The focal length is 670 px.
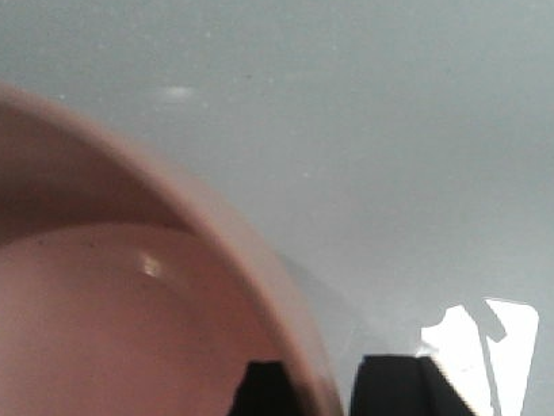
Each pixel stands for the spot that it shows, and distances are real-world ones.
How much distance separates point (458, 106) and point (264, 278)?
0.065 m

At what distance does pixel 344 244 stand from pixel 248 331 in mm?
36

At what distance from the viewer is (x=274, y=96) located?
0.171m

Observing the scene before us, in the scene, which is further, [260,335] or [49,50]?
[49,50]

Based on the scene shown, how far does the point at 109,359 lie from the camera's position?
15.9cm

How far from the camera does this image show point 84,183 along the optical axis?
0.510 ft

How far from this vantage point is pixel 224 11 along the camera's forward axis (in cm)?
17.1

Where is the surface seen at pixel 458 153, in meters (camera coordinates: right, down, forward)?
(0.047, -0.014, 0.169)

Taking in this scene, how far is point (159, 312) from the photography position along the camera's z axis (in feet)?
0.522

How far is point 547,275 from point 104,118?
0.122 m

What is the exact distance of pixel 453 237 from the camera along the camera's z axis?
0.563 ft

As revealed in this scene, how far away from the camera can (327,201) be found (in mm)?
174

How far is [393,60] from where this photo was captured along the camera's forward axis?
0.550 feet

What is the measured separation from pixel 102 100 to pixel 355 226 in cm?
7.3

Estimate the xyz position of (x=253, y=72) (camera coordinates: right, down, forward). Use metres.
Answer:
(-0.006, -0.034, 0.171)

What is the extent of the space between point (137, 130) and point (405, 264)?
7.8cm

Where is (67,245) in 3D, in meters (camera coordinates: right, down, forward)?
(-0.049, 0.009, 0.162)

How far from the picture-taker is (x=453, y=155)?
0.554 feet

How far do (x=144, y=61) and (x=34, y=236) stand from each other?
0.167ft

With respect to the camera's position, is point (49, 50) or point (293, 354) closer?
point (293, 354)
